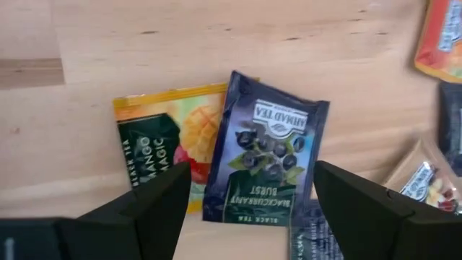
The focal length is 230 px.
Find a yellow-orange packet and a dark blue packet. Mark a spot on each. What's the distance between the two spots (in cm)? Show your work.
Yellow-orange packet: at (155, 152), depth: about 12.1 cm
Dark blue packet: at (263, 156), depth: about 12.7 cm
Difference across the image: about 5.6 cm
Depth difference = 12.7 - 12.1 = 0.6 cm
Total distance = sqrt(difference across the image^2 + depth difference^2) = sqrt(5.6^2 + 0.6^2) = 5.6 cm
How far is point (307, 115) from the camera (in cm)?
13.2
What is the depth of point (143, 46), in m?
0.119
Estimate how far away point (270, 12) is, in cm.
13.2
